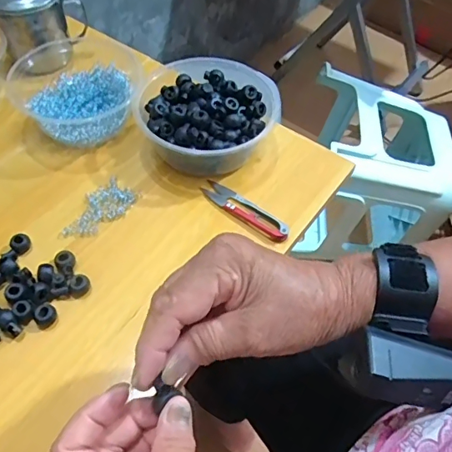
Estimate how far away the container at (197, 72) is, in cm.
49.1
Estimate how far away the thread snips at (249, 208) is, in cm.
45.5
